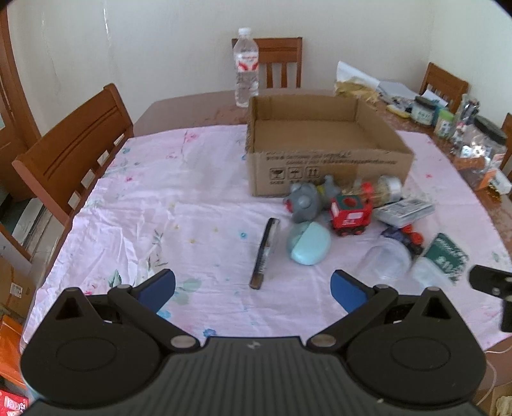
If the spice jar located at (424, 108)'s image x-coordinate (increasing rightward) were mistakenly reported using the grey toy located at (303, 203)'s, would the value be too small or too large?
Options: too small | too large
too small
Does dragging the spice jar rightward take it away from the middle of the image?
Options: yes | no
yes
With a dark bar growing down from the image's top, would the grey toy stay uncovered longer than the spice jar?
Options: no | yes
yes
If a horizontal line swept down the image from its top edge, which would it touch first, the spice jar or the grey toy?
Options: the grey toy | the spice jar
the spice jar
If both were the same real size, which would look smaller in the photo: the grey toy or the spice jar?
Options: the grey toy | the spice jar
the spice jar
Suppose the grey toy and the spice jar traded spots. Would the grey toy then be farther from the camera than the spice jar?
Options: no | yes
yes
